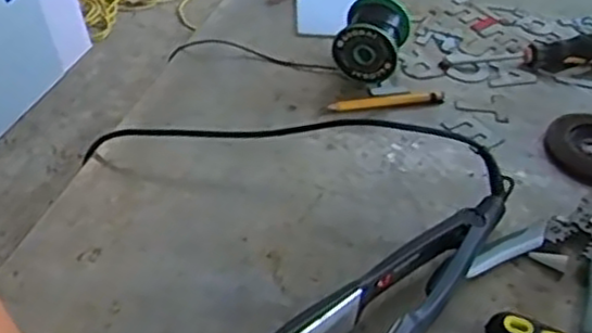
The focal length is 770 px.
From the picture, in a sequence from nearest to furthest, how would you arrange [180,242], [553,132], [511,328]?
1. [511,328]
2. [180,242]
3. [553,132]

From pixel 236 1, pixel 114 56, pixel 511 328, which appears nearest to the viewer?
pixel 511 328

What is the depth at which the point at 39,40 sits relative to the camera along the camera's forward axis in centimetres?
192.0

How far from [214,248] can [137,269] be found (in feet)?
0.211

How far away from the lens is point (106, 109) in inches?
79.24

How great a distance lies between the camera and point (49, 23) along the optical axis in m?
1.930

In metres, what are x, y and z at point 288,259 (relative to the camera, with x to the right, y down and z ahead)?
(-0.006, 0.077, 0.640)

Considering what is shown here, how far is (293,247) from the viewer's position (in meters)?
0.652

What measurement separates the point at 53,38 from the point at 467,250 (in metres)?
1.577

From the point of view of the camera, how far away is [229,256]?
0.638 metres

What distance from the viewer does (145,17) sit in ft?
7.488

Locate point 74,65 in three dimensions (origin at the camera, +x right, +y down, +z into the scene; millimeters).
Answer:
(-593, -270, 2072)

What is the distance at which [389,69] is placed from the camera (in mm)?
815

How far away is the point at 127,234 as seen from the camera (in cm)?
65.3

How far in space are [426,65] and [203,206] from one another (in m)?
0.332

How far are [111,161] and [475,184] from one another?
341 millimetres

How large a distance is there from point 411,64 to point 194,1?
5.401 feet

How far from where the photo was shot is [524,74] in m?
0.872

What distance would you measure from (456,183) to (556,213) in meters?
0.092

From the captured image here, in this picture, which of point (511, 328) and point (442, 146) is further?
point (442, 146)

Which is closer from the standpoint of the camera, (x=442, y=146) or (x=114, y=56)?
(x=442, y=146)

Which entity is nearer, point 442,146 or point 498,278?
point 498,278

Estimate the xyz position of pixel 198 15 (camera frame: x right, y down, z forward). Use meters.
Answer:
(-0.300, -0.463, 2.372)
